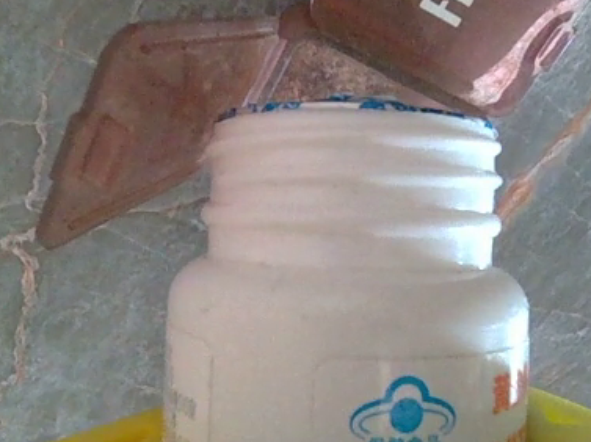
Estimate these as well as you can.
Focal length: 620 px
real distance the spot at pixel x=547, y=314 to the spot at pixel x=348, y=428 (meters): 0.120
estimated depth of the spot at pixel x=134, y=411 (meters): 0.164
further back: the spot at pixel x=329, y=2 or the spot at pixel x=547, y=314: spot at pixel x=547, y=314
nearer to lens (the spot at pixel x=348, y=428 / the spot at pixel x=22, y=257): spot at pixel x=348, y=428
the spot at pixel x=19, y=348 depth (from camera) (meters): 0.150
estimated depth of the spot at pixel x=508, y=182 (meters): 0.133
